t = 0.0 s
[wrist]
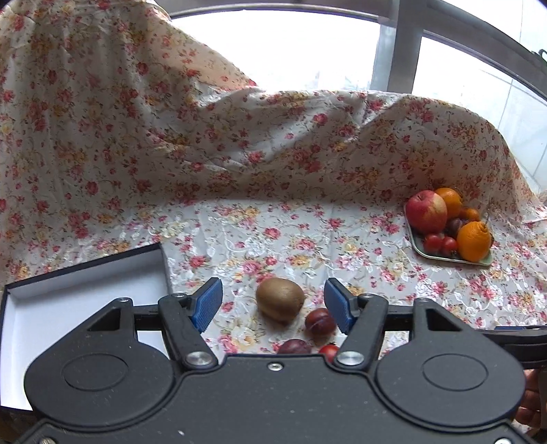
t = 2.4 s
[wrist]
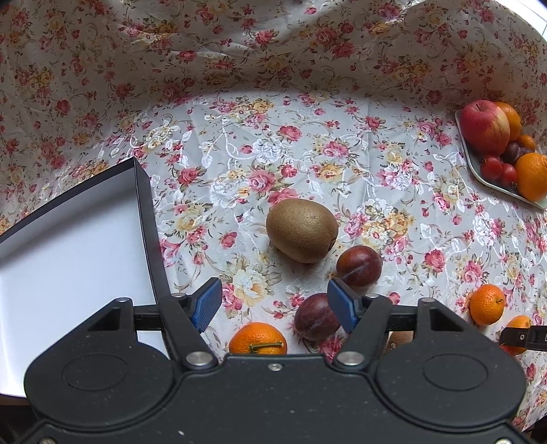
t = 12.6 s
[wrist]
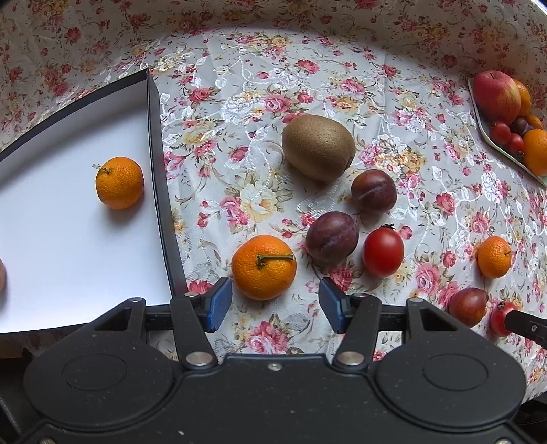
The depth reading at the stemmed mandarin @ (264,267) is 15.2 cm.
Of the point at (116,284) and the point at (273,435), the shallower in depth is the point at (273,435).
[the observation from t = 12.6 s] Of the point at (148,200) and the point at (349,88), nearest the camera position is the point at (148,200).
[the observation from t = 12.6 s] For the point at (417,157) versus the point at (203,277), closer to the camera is the point at (203,277).
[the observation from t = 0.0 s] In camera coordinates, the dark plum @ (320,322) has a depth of 26.0 cm.
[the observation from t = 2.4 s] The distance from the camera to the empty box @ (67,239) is 22.6 cm.
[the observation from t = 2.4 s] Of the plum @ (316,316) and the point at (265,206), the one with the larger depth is the point at (265,206).
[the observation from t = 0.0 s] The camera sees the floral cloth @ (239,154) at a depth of 43.7 cm.
